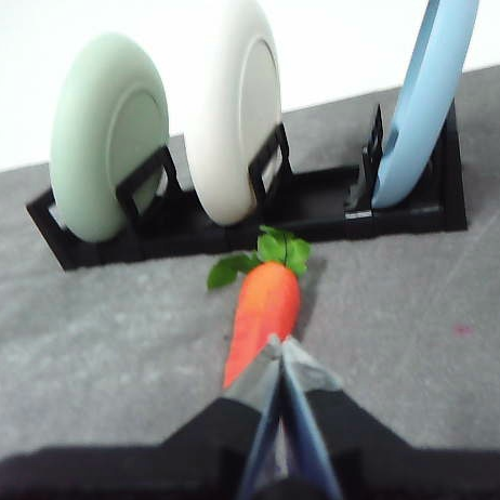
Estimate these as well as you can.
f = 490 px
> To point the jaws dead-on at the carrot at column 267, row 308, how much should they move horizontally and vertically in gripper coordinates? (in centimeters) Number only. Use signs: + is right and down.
-0.9, 7.2
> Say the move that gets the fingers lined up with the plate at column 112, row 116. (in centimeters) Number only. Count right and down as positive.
-14.3, -3.5
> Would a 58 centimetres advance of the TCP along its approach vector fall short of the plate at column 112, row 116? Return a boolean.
false
